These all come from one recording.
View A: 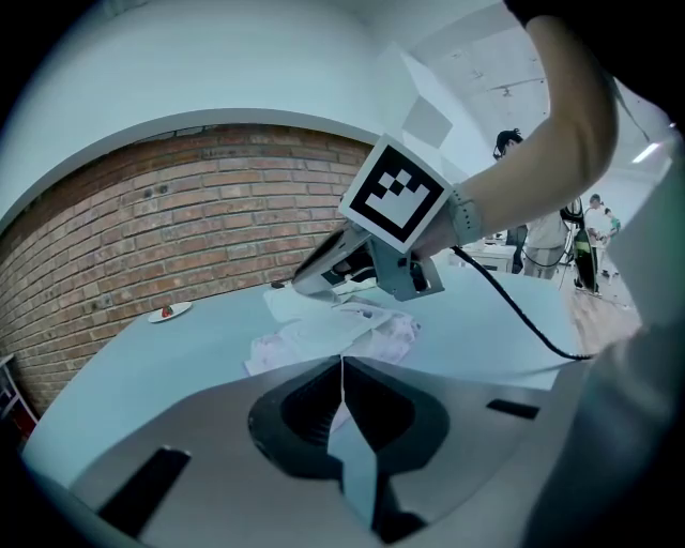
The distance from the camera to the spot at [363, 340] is 13.7 centimetres.
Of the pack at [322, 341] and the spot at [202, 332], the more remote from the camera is the spot at [202, 332].
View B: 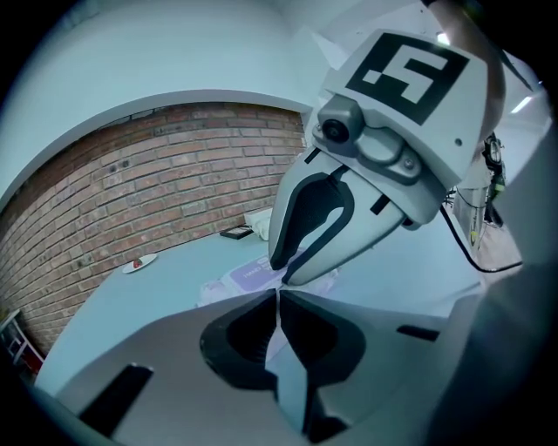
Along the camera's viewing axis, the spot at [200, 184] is 55.4 centimetres out.
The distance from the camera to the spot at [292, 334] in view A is 14.6 centimetres.
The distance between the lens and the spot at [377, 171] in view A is 9.6 centimetres.
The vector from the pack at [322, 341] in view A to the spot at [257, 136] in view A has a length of 80.3 centimetres.
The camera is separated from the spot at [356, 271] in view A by 16.8 centimetres.
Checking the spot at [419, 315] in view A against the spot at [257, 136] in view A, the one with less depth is the spot at [419, 315] in view A.
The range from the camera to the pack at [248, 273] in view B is 14.1 centimetres.
